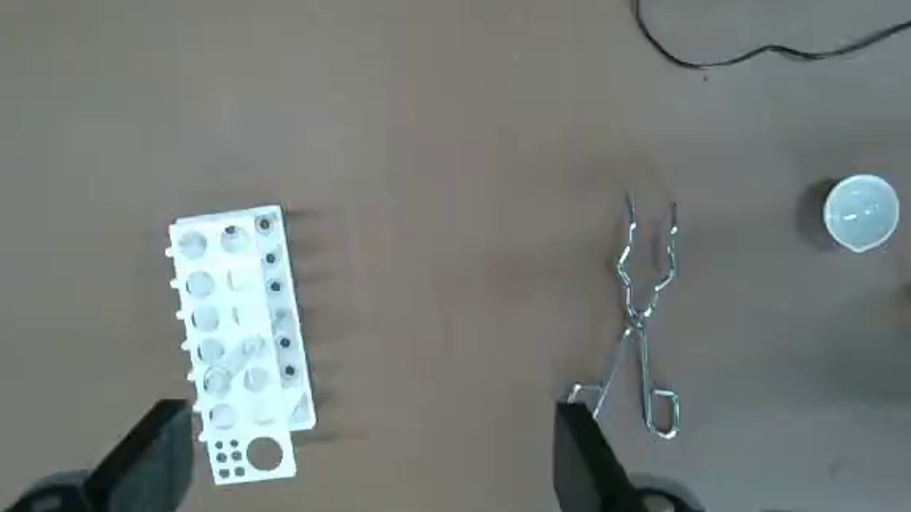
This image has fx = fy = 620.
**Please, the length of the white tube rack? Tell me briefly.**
Around 22.8 centimeters, longest side.

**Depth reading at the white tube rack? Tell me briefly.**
Approximately 50.4 centimeters.

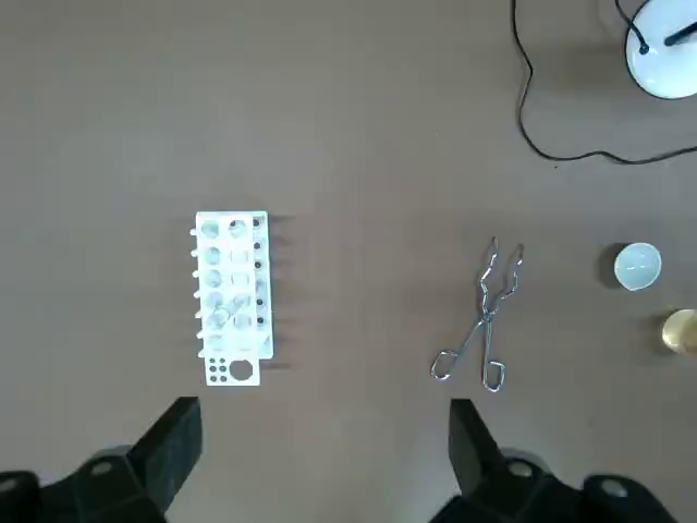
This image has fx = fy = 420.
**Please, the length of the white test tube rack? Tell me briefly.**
Around 22.5 centimeters, longest side.

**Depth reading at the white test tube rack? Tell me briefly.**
Approximately 53.1 centimeters.

